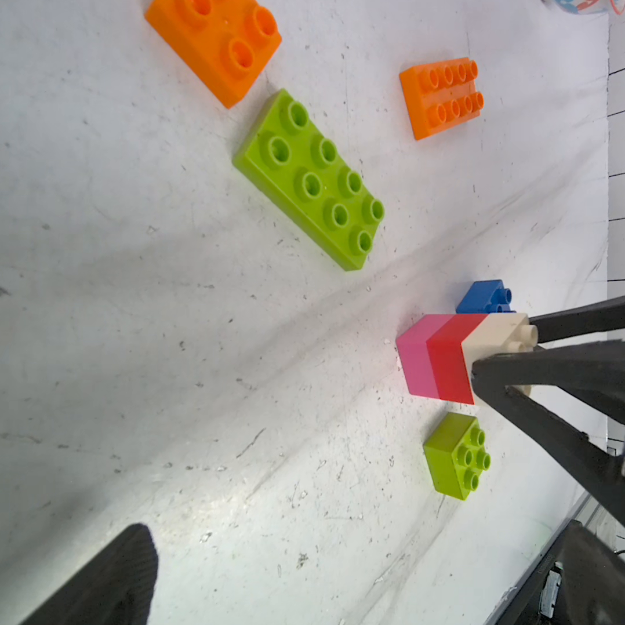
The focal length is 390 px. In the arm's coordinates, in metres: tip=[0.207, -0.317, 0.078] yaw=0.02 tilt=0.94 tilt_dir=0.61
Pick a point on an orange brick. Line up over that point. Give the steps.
Orange brick: at (205, 14)
Going straight down, the gripper lands at: (230, 479)
Offset right in the picture ≈ -0.015 m
Offset up in the picture ≈ 0.136 m
Picture right, in the arm's axes = (cos(yaw), sin(yaw)) = (cos(0.02), sin(0.02)) = (1.000, 0.020)
Picture up, in the arm's axes = (-sin(yaw), cos(yaw)) = (-0.020, 1.000)
Move = offset right × picture right + offset up × picture up = -0.015 × (1.000, 0.020) + 0.136 × (-0.020, 1.000) = (-0.018, 0.136) m
New position = tip + move = (0.207, -0.317) + (-0.018, 0.136) = (0.189, -0.181) m
Distance to move = √((-0.018)² + 0.136²) = 0.137 m
Lined up before moving (within 0.02 m)? 0.137 ≥ 0.02, so no
